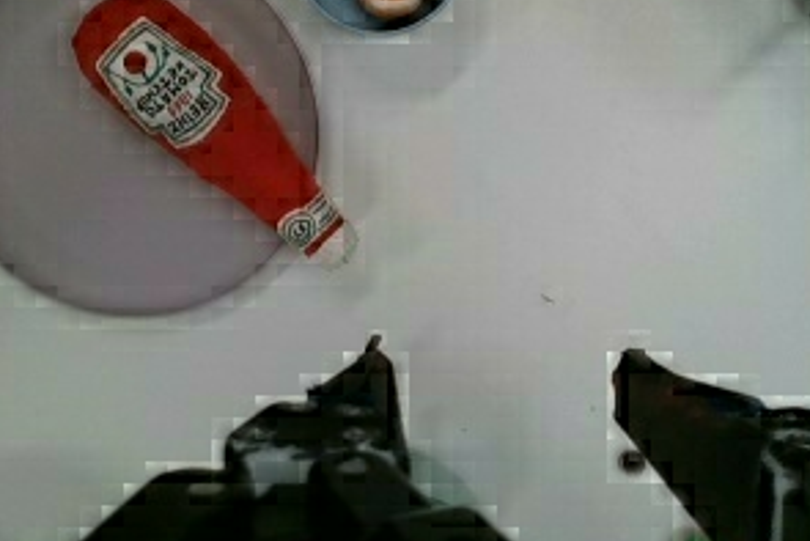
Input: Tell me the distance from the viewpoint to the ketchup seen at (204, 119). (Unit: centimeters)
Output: The estimated depth of the ketchup seen at (204, 119) from the camera is 50.8 cm.
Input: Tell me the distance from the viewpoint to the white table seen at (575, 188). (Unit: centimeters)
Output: The estimated depth of the white table seen at (575, 188) from the camera is 56.1 cm.
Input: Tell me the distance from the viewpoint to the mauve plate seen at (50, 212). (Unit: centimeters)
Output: The estimated depth of the mauve plate seen at (50, 212) from the camera is 53.1 cm.
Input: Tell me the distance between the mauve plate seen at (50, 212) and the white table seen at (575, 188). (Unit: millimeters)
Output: From the mauve plate seen at (50, 212) to the white table seen at (575, 188) it is 338 mm.
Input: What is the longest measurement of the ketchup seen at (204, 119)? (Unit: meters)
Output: The length of the ketchup seen at (204, 119) is about 0.214 m.
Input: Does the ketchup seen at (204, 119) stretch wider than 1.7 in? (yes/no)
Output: Yes.
